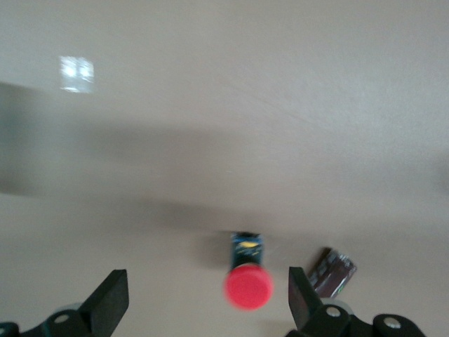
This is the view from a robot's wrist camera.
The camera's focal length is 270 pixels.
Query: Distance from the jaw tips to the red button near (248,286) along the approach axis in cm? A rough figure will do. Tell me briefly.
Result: Approximately 5 centimetres.
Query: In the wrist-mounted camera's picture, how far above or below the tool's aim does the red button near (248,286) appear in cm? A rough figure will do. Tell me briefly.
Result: 3 centimetres down in the tool frame.
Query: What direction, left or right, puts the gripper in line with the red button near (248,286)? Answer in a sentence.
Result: The answer is right.
